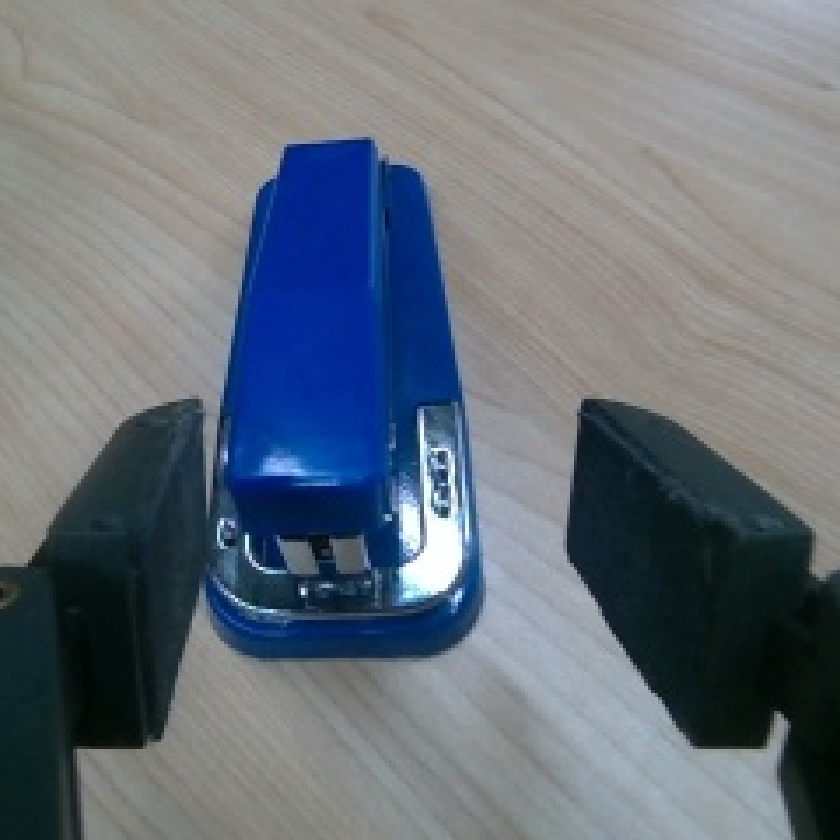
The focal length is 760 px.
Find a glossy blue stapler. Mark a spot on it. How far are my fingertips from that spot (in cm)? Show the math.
Where the fingertips would meet: pixel (391, 463), depth ~ 11.2 cm
Glossy blue stapler: pixel (344, 568), depth ~ 14.4 cm
Forward = object depth - fingertip depth = 14.4 - 11.2 = 3.2 cm
Right of the fingertips ~ -0.6 cm
Down from the fingertips ~ 2.2 cm
Distance = sqrt(forward**2 + right**2 + down**2) = sqrt(3.2**2 + (-0.6)**2 + 2.2**2) = 3.9 cm
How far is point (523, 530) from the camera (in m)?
0.17
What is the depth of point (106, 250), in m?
0.22
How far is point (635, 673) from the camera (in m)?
0.15
